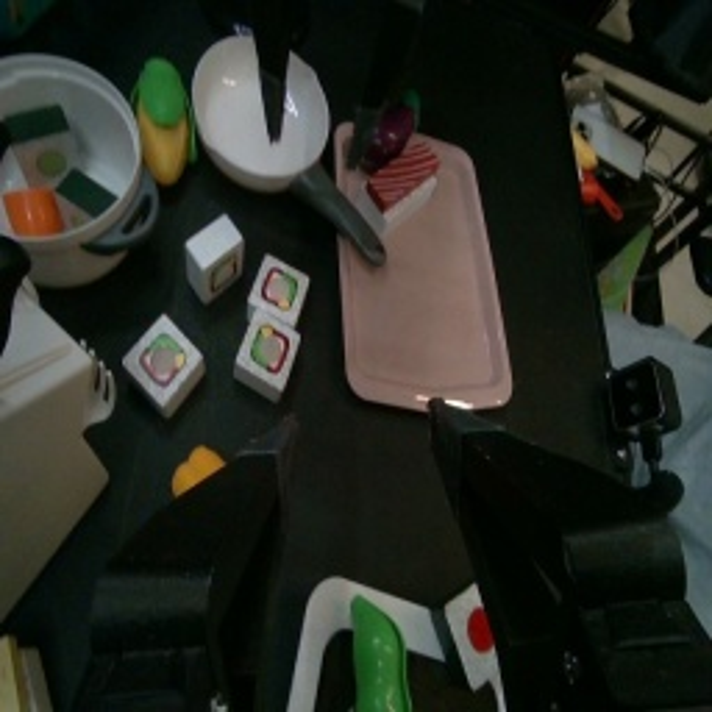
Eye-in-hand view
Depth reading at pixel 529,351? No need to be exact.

39 cm

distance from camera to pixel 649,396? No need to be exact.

35 cm

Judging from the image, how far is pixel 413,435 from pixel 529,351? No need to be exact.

14 cm

